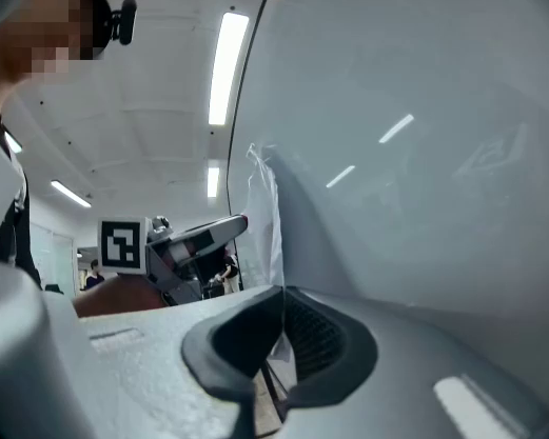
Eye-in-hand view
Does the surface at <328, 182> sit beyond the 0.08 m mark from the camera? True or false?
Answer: true
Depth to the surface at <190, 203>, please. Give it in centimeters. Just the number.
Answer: 431.1
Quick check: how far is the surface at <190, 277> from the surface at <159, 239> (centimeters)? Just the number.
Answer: 7.0
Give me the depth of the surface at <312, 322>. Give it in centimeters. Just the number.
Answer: 8.0
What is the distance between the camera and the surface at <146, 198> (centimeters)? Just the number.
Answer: 377.2
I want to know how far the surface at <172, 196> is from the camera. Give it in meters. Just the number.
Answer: 4.111
